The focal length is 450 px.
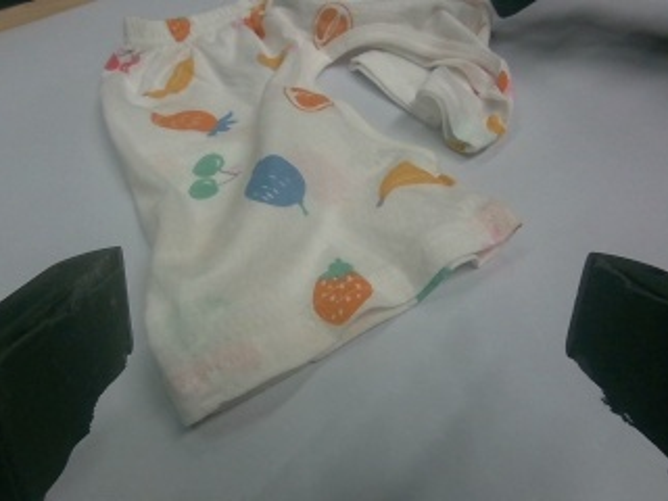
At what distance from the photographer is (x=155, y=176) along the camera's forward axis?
0.697 ft

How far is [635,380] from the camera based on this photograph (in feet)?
0.250

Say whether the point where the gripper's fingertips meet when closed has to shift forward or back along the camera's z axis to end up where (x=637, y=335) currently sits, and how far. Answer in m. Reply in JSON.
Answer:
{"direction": "back", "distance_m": 0.039}

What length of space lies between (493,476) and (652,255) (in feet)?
0.403

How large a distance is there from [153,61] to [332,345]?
223 mm

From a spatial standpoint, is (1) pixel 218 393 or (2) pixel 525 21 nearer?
(1) pixel 218 393

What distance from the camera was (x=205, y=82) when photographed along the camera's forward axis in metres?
0.271

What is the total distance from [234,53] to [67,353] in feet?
0.865

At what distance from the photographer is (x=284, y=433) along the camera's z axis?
141mm

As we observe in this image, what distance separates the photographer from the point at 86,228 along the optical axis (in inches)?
7.63

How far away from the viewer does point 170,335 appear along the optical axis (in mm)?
143

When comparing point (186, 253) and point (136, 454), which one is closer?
point (136, 454)

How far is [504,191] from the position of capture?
218 mm

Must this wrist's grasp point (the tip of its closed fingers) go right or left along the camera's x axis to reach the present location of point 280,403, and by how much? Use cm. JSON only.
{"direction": "left", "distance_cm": 2.0}

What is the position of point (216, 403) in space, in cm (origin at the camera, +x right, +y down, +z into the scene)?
(-3.7, 4.7, 13.8)

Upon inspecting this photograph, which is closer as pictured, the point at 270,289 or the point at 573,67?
the point at 270,289

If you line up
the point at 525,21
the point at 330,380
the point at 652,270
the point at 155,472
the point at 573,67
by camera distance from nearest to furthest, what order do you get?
the point at 652,270 → the point at 155,472 → the point at 330,380 → the point at 573,67 → the point at 525,21

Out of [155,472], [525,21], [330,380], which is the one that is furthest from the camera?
[525,21]

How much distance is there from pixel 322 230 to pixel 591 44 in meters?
0.256

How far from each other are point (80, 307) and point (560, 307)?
16.7 cm

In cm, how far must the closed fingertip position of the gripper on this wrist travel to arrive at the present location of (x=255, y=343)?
5.2

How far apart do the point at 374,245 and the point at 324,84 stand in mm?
135

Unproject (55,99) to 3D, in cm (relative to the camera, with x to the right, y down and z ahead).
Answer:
(-16.7, -9.1, 26.0)

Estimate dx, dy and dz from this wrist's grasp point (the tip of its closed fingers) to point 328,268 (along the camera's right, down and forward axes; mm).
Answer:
(-5, -1, 65)

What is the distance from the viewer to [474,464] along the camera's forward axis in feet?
0.454

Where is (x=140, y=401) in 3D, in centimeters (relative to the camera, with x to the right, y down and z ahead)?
(-6.4, 5.0, 14.5)

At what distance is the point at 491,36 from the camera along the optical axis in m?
0.322
